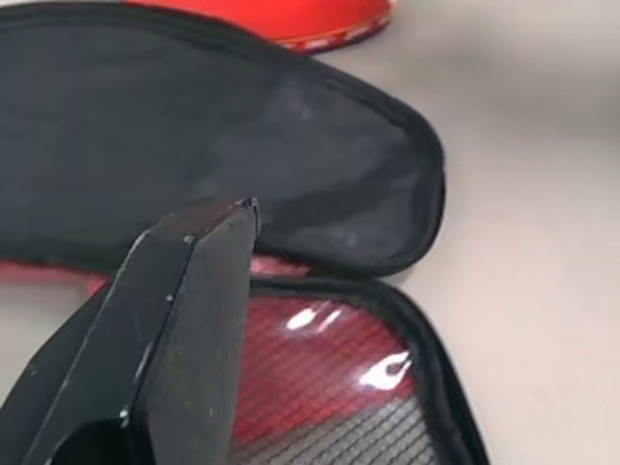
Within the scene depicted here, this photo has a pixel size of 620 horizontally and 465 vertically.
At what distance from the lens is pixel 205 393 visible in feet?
0.261

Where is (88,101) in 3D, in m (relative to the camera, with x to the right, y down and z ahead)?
(-0.107, -0.064, 0.372)

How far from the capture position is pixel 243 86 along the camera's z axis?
14.71 inches

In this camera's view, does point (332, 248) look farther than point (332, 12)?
No

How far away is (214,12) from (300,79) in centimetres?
8.9

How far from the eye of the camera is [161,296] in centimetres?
7.3

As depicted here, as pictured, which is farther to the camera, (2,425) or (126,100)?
(126,100)

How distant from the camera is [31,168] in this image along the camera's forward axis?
0.339 m

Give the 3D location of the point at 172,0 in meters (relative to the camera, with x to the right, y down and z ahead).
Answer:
(-0.079, -0.136, 0.435)

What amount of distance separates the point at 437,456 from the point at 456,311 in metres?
0.063

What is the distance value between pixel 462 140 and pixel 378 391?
6.03 inches

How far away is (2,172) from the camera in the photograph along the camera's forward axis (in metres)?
0.337

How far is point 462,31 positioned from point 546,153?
0.117 m

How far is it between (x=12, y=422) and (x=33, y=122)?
1.049 feet

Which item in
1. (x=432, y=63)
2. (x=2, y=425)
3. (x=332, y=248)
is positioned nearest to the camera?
(x=2, y=425)

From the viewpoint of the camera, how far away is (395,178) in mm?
331

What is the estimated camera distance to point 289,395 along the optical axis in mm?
260

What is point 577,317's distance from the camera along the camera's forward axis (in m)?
0.289

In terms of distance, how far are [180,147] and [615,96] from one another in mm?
234

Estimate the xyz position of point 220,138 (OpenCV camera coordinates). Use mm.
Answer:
(-40, -44, 350)

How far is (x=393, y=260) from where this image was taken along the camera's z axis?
0.297 metres

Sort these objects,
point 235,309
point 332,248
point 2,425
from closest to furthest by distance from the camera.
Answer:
point 2,425 → point 235,309 → point 332,248

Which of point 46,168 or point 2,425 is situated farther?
point 46,168
